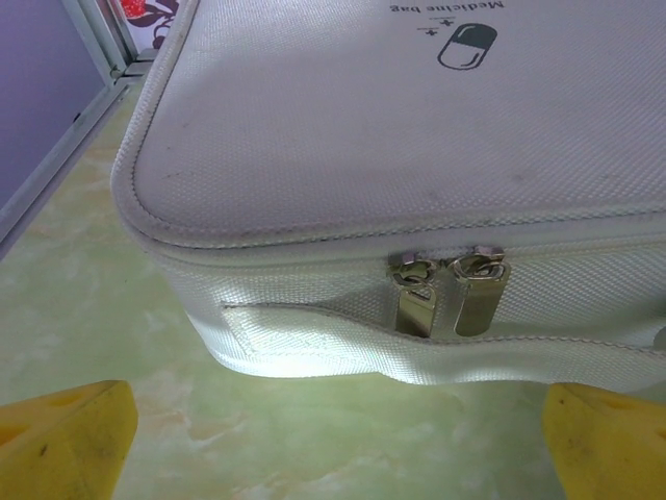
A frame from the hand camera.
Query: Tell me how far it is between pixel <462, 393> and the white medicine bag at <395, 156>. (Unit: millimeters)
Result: Just about 102 mm.
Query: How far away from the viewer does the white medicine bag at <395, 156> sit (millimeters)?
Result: 113 mm from the camera.
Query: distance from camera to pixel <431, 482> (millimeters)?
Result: 143 mm from the camera.
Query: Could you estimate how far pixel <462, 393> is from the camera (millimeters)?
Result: The depth is 163 mm.
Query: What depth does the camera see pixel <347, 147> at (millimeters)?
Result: Maybe 118 mm.
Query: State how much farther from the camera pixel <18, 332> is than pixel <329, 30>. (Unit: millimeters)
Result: Around 29 mm deeper.
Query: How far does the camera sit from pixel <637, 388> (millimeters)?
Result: Roughly 133 mm from the viewpoint.
